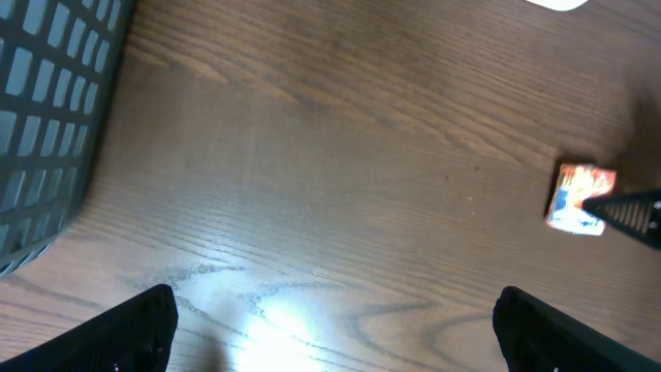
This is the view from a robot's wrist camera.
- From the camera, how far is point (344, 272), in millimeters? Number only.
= 375
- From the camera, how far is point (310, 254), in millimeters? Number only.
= 369
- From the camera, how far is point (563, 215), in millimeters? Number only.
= 390
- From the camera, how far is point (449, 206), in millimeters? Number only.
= 389
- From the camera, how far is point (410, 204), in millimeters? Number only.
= 382
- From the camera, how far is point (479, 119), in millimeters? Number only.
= 387
